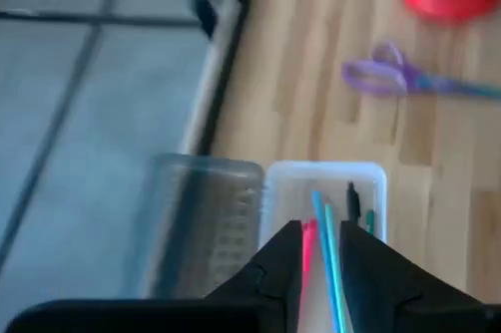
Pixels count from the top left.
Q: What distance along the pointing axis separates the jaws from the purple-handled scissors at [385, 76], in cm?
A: 34.2 centimeters.
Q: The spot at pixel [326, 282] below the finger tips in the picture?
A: Yes.
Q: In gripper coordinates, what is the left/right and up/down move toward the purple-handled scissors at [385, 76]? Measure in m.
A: 0.105 meters right, then 0.042 meters up.
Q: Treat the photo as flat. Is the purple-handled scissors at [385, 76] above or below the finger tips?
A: Above.
